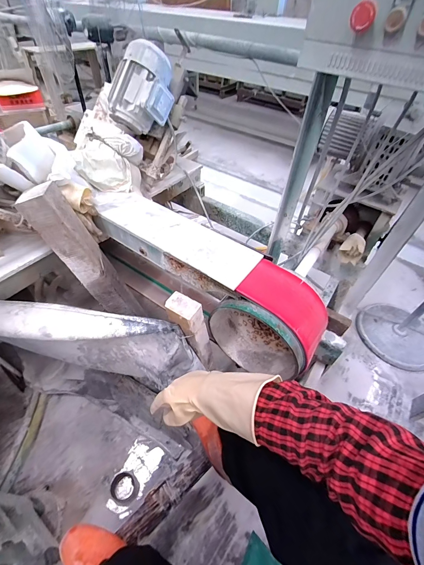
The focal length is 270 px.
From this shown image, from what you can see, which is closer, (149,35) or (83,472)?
(83,472)

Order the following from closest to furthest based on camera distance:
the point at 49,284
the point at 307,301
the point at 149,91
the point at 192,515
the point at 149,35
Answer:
the point at 307,301 → the point at 149,91 → the point at 192,515 → the point at 49,284 → the point at 149,35

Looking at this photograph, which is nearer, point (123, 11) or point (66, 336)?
point (66, 336)

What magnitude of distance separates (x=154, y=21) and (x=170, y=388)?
2311 mm

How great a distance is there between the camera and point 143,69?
78.8cm

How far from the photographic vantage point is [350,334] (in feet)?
4.537

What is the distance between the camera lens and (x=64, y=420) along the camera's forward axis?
41.23 inches

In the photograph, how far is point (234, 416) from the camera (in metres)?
0.361

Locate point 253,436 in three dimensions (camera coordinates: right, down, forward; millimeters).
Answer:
(54, 199, 344)

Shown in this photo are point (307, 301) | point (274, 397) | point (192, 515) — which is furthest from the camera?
point (192, 515)

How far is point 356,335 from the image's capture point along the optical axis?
1.384 m

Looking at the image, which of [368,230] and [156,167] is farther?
[368,230]

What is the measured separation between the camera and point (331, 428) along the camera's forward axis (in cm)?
29.2

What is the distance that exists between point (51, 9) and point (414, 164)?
2.325m

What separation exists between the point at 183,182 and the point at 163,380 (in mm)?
880

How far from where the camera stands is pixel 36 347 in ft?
2.578

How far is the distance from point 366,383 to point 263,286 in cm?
96.6

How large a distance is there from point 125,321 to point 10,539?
545 mm

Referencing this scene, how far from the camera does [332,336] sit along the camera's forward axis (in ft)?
2.781

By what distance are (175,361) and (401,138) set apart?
0.919 metres

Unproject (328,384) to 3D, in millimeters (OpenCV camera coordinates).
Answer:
(537, 470, 1224)

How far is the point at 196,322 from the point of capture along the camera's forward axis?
60.3 centimetres

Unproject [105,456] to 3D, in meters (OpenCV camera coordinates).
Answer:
(-0.395, 0.648, 0.987)
